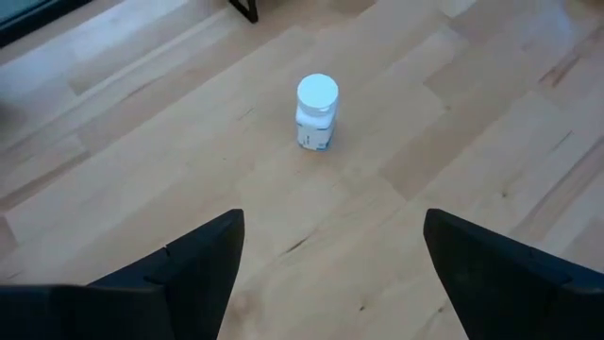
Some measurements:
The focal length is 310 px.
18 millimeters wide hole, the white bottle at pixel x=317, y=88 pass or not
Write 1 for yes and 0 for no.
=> 0
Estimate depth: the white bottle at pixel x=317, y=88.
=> Judging by eye, the white bottle at pixel x=317, y=88 is 295 millimeters from the camera.
